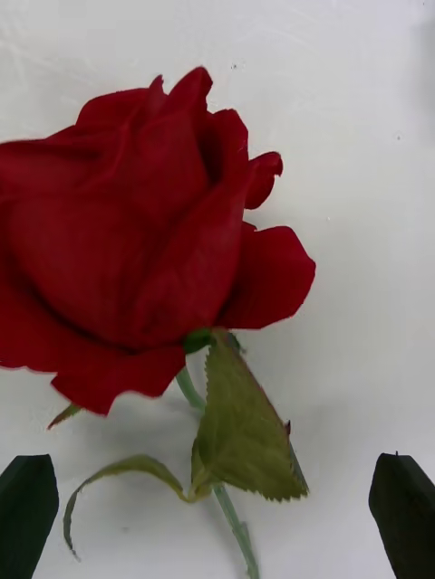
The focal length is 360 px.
* **point <415, 148> range from camera:** 15cm.
* **point <101, 492> or point <234, 66> farther away:** Point <101, 492>.
* **camera distance difference point <298, 458> vs point <72, 431>:** 4cm.
